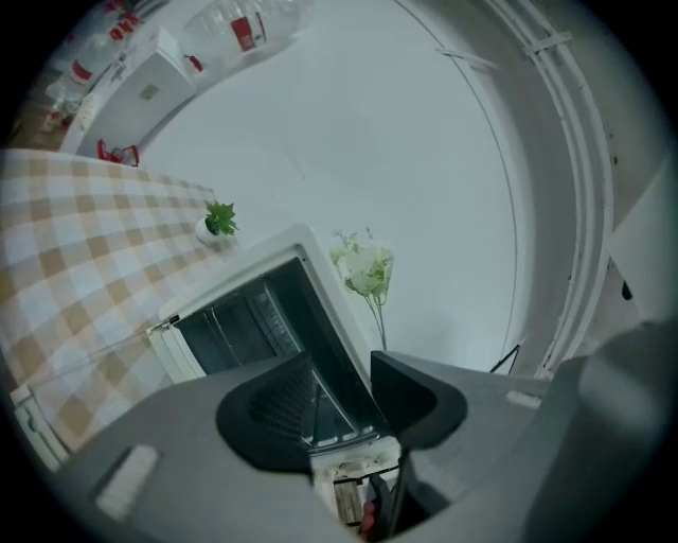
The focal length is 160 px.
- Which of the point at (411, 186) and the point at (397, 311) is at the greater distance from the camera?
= point at (397, 311)
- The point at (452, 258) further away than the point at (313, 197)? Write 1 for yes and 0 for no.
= 1
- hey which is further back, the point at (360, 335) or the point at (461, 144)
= point at (461, 144)
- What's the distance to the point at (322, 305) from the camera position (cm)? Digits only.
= 15.9
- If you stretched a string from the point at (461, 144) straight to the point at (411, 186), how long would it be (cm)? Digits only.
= 37.6
